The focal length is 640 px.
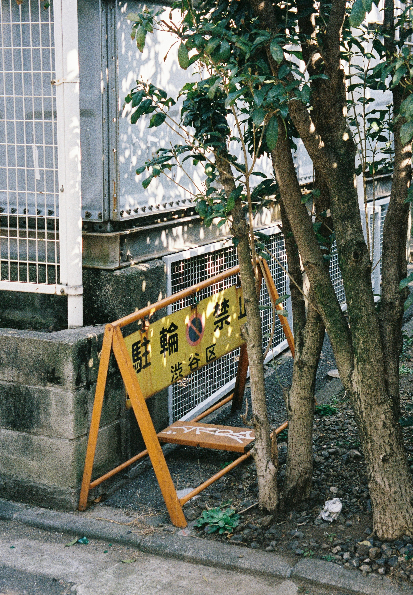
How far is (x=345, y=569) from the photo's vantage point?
368cm

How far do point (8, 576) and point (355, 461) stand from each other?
8.37ft

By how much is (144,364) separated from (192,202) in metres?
2.11

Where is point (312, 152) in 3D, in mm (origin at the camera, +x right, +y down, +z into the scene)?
(648, -888, 3943)

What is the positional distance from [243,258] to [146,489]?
199cm

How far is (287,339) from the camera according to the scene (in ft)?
19.3

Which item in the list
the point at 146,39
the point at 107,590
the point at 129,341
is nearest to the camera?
the point at 107,590

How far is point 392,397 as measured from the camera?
399 cm

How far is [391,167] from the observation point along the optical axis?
5.36 meters

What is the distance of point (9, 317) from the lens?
5410 mm

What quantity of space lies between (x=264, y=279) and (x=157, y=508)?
2.23 meters

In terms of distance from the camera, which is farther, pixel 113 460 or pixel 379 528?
pixel 113 460

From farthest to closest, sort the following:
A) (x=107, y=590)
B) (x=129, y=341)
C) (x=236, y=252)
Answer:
1. (x=236, y=252)
2. (x=129, y=341)
3. (x=107, y=590)

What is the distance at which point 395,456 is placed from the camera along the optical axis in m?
3.89

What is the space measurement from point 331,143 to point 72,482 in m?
2.91

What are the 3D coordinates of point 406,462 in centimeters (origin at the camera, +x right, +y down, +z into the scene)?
(123, 101, 395)

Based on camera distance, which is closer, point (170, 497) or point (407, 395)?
point (170, 497)

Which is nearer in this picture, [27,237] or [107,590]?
[107,590]

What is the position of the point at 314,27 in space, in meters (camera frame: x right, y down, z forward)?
(0.70, -1.75, 4.16)

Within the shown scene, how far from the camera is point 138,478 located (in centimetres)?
512

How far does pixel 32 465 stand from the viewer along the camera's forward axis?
472 cm

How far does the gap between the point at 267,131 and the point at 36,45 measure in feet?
8.48

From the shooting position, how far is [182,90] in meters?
4.18
